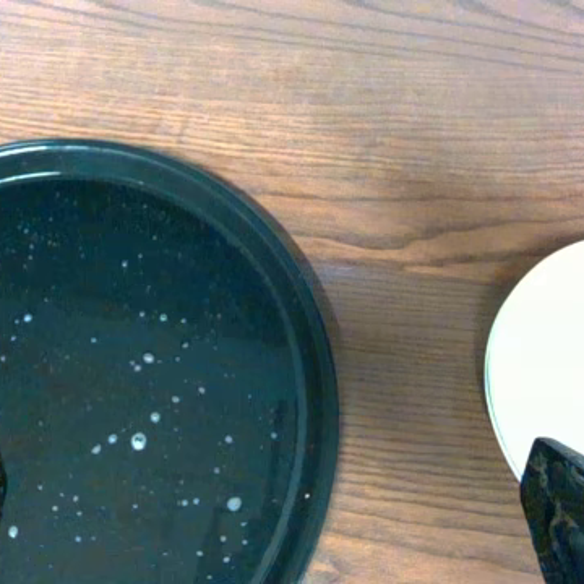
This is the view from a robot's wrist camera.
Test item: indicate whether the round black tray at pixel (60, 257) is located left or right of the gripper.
The round black tray at pixel (60, 257)? left.
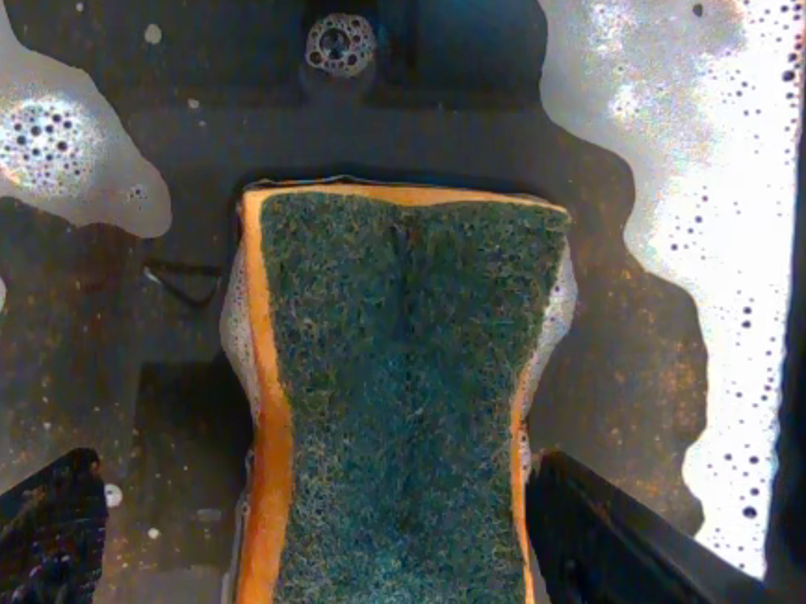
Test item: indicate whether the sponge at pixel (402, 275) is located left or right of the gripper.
The sponge at pixel (402, 275)? right.
